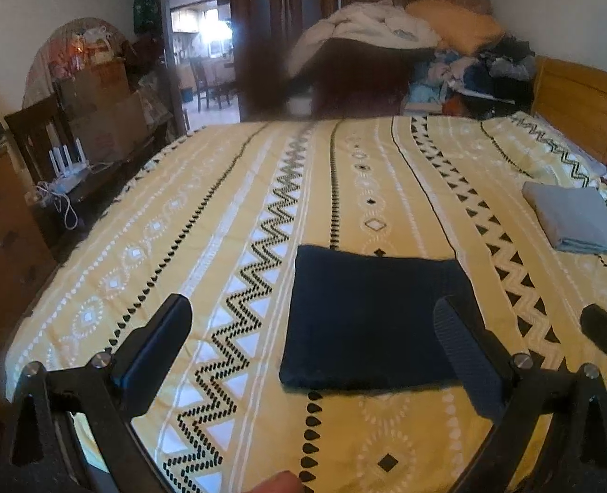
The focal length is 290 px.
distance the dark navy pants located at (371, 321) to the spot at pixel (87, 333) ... 47.3cm
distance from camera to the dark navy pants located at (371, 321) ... 39.3cm
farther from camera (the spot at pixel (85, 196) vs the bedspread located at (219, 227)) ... the spot at pixel (85, 196)
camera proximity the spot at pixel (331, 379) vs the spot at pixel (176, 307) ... the spot at pixel (176, 307)
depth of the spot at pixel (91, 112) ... 113.2cm
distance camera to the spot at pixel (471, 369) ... 7.5cm
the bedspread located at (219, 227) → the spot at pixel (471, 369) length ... 60.5cm
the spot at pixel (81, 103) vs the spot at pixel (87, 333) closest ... the spot at pixel (87, 333)
